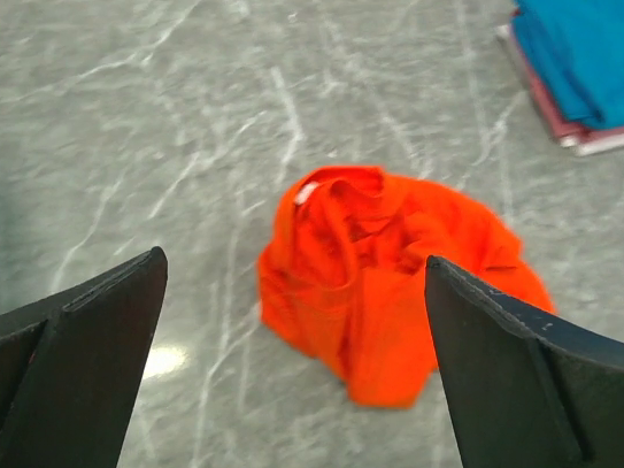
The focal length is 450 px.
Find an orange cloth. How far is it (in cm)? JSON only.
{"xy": [357, 230], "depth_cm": 39.6}
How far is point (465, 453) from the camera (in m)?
0.11
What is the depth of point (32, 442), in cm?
8.0
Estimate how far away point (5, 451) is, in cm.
7.4
